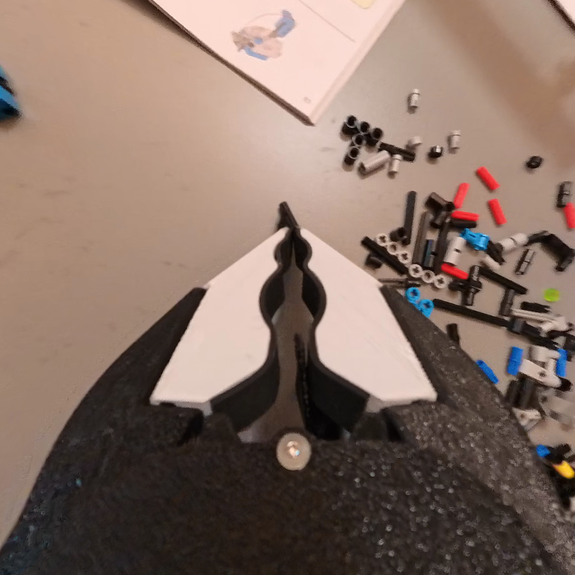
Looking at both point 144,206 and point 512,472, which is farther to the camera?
point 144,206

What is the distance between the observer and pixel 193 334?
82mm

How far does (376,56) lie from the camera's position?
0.164m

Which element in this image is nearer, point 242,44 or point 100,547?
point 100,547

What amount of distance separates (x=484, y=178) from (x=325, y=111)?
0.341 feet

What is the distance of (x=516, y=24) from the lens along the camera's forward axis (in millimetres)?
173

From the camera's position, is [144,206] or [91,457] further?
[144,206]

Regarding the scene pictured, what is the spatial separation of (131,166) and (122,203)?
0.066 ft

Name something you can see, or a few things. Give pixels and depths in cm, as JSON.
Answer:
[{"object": "thin black pin", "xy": [285, 213], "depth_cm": 15.8}]

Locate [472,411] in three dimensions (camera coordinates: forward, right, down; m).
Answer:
(0.063, 0.038, 0.025)

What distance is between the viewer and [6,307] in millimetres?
146

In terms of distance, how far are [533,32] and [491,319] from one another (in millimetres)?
190

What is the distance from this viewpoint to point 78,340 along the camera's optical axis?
15.0 centimetres

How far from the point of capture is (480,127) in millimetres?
172

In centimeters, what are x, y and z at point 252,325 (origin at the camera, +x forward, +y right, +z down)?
(8.4, -1.0, 1.0)

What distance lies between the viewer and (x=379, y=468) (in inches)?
2.04

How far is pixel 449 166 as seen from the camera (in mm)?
171

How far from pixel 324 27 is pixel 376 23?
0.033 m
